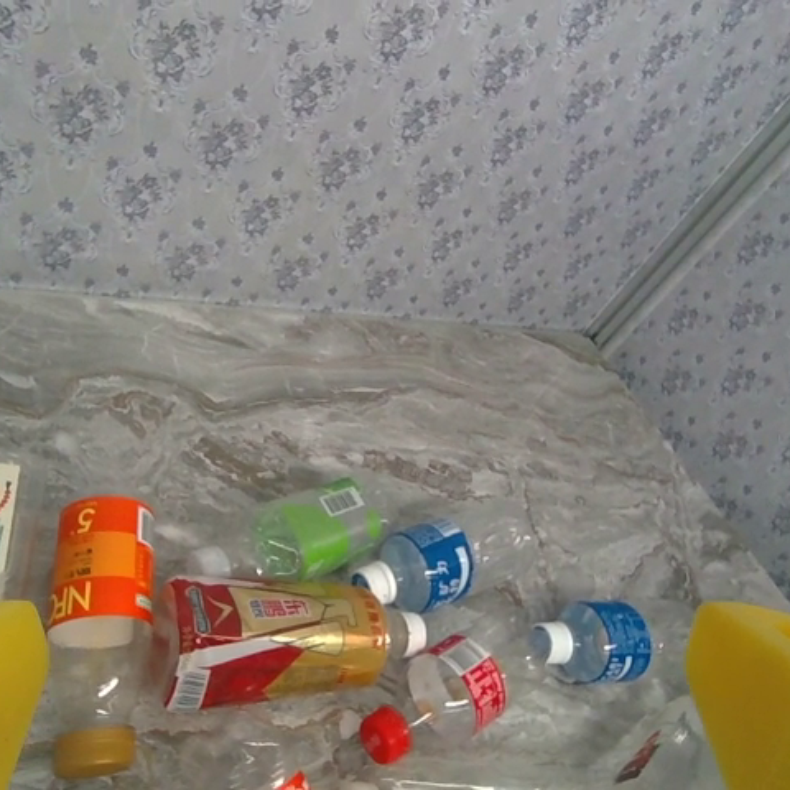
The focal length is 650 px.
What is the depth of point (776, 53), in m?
0.698
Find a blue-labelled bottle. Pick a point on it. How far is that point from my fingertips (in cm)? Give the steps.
Where the fingertips would meet: pixel (364, 639), depth ≈ 9.3 cm
Blue-labelled bottle: pixel (448, 558), depth ≈ 48.1 cm
Ahead = object depth - fingertip depth = 48.1 - 9.3 = 38.8 cm
Right of the fingertips ≈ 6.8 cm
Down from the fingertips ≈ 8.6 cm
Total distance = √(ahead² + right² + down²) = √(38.8² + 6.8² + 8.6²) = 40.3 cm
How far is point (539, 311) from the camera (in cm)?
91.9
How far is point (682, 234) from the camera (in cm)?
87.6
